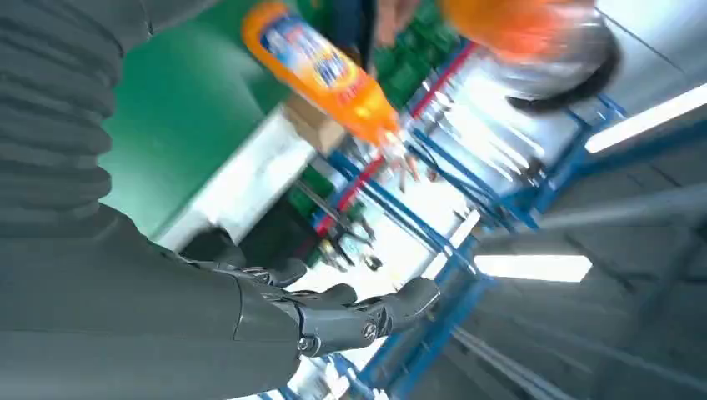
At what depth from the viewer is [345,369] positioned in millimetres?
2829

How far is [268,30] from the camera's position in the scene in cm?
54.2

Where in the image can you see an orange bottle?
(321, 71)

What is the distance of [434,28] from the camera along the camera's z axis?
3175 mm

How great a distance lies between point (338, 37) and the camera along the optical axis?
83.6cm

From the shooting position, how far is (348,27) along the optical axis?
0.80 m
